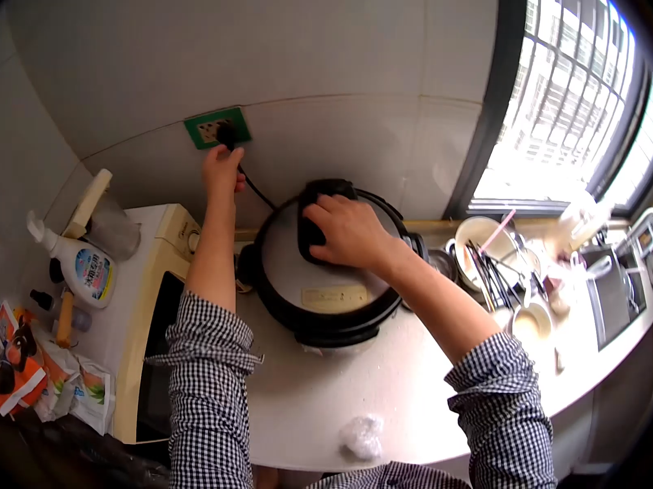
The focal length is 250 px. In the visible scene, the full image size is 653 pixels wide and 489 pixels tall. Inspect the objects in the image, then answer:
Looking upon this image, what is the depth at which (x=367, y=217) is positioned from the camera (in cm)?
31.8

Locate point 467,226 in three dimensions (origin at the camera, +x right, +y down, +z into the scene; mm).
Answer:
(370, -45, 582)

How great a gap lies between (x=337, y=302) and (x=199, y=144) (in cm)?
36.7

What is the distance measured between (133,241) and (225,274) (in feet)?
0.74

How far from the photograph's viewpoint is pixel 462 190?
51.0 centimetres

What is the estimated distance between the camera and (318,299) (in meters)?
0.34

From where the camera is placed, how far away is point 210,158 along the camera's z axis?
1.192ft

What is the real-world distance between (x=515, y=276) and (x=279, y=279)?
553 mm

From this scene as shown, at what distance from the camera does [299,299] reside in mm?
341

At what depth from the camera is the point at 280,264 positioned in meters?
0.37

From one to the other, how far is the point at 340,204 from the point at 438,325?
0.19m

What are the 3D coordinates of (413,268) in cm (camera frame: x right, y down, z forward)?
(10.0, 2.8, 27.8)

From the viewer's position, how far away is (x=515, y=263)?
0.52m

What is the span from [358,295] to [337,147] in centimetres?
34.2

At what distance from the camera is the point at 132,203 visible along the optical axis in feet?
1.90

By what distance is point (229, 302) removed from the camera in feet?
0.91

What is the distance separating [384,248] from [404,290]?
5.6 cm

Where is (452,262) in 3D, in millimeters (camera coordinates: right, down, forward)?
(308, 46, 556)
